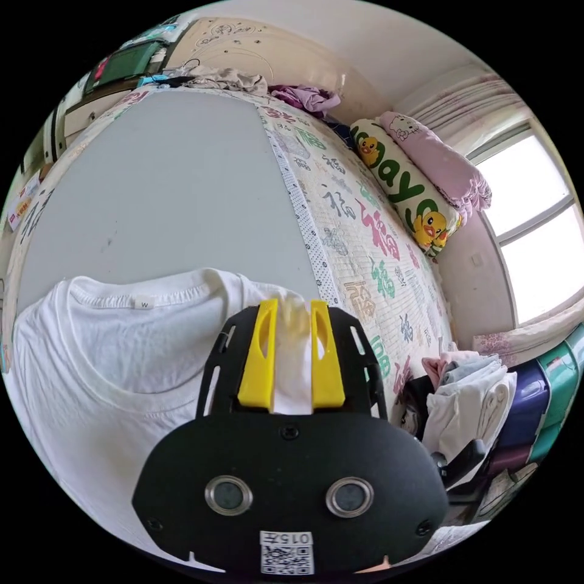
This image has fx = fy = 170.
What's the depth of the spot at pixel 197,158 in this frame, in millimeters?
214 millimeters

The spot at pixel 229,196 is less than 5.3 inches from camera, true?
no

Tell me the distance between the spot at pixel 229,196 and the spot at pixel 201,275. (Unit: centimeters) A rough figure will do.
15 centimeters

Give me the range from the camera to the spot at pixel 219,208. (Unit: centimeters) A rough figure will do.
21 centimeters

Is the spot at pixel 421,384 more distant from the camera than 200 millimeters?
yes

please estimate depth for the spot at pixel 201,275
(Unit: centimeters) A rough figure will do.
16 centimeters

